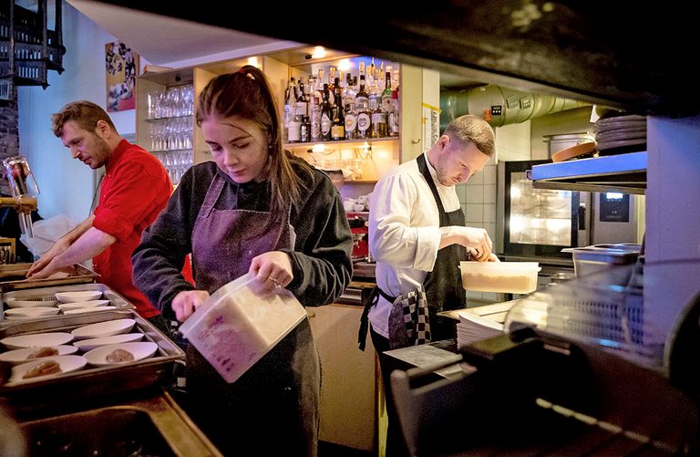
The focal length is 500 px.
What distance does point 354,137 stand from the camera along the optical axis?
3742mm

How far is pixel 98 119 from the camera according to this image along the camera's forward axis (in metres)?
2.55

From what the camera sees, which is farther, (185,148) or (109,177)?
(185,148)

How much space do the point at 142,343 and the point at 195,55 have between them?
14.3ft

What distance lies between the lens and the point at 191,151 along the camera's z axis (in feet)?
15.8

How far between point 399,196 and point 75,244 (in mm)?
1548

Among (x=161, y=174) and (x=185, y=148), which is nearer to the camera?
(x=161, y=174)

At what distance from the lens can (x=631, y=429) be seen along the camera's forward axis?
22.6 inches

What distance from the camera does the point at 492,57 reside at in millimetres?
601

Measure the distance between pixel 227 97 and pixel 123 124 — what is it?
5326mm

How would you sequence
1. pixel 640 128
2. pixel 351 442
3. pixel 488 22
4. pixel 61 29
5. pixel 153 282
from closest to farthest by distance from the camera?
pixel 488 22, pixel 640 128, pixel 153 282, pixel 351 442, pixel 61 29

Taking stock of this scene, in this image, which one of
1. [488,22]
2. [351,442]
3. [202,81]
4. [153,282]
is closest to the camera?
[488,22]

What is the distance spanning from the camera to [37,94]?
23.5 ft

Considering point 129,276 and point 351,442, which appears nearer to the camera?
point 129,276

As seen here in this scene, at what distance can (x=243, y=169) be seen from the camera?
1.51 metres

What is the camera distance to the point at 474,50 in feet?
1.88

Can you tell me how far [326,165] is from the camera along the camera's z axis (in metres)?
4.13

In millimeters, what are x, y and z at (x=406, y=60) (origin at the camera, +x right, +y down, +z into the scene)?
(63, -188, 560)

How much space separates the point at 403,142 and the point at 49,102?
589 centimetres

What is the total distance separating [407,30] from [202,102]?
108 cm

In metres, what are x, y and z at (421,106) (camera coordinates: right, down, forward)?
(0.52, -0.90, 3.66)

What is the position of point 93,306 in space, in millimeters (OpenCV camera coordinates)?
(-1000, 302, 1944)

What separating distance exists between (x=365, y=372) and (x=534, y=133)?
14.1 feet
